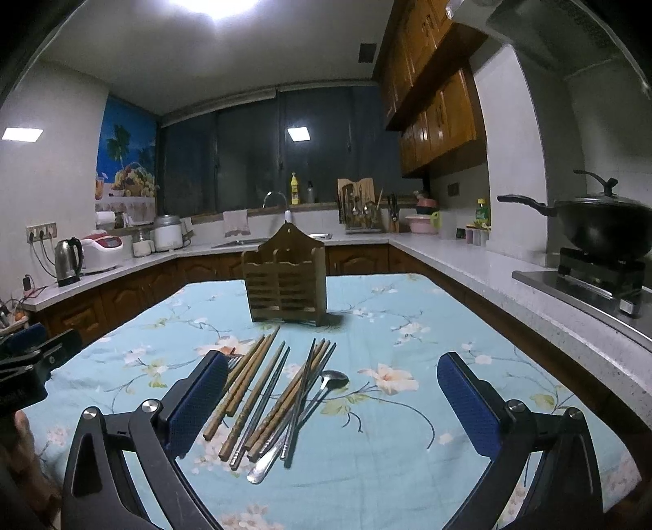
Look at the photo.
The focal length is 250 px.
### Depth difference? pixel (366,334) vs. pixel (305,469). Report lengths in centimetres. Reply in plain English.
Taking pixel (305,469) as the reference, pixel (366,334) is farther away by 23.7 centimetres.

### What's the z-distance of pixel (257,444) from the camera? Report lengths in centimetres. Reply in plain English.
From the viewpoint of this photo, pixel (257,444) is 18.2 centimetres away.

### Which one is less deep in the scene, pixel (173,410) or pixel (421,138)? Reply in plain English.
Of pixel (421,138) and pixel (173,410), the one nearer the lens is pixel (173,410).

